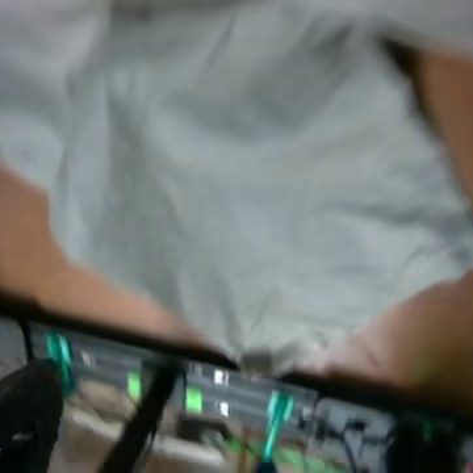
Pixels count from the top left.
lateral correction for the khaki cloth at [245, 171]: left
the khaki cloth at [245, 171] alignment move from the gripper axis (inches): left by 0.8 / down by 1.0
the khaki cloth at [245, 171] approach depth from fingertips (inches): 10.3
